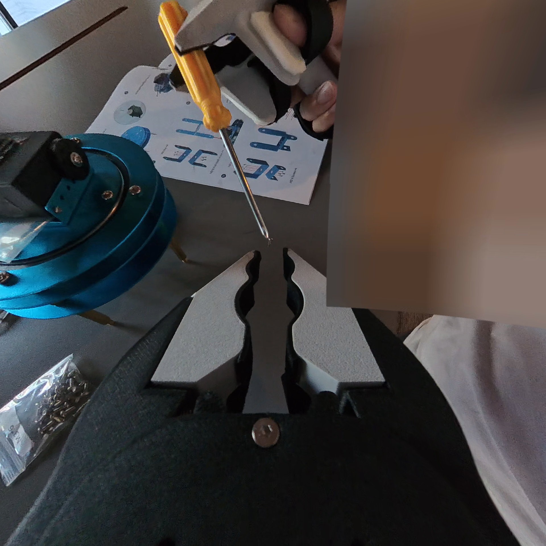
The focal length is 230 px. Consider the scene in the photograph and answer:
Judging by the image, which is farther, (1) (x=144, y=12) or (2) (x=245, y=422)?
(1) (x=144, y=12)

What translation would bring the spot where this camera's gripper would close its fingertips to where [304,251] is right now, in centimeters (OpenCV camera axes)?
(2.8, -0.4, 4.3)

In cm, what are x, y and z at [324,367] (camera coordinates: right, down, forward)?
(1.5, 2.8, 6.8)

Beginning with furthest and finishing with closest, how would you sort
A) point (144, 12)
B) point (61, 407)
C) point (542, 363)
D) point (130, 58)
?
point (144, 12)
point (130, 58)
point (542, 363)
point (61, 407)

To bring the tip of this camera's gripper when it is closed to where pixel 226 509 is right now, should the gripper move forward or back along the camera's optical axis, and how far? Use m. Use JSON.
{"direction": "back", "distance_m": 0.113}

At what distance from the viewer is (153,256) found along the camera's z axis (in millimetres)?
136

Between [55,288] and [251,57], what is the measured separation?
20.8cm

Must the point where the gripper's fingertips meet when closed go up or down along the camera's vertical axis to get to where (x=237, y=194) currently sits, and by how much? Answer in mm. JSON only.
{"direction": "up", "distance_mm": 64}

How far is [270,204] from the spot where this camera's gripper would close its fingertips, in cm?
8.6

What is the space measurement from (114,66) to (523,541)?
0.712 metres

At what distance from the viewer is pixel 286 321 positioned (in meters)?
0.168

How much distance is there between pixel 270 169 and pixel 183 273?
14.1 cm

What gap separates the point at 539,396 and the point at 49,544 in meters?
0.260

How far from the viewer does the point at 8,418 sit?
0.141 m

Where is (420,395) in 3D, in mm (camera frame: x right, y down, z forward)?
(39, 32, 60)

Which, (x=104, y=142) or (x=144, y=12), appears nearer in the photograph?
(x=104, y=142)

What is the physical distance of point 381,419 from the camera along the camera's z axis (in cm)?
5.6

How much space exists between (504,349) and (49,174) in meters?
0.309

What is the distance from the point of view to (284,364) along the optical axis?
0.506ft

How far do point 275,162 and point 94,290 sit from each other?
20.2 centimetres

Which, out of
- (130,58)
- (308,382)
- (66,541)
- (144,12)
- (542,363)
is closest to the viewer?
(66,541)

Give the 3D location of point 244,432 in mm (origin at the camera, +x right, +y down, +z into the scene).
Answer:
(-6, 35, 50)

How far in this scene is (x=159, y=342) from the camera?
76 millimetres

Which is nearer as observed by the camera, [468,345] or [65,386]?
[65,386]

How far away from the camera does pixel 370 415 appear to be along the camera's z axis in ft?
0.186

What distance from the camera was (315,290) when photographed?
99 millimetres

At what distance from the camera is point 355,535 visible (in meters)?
0.038
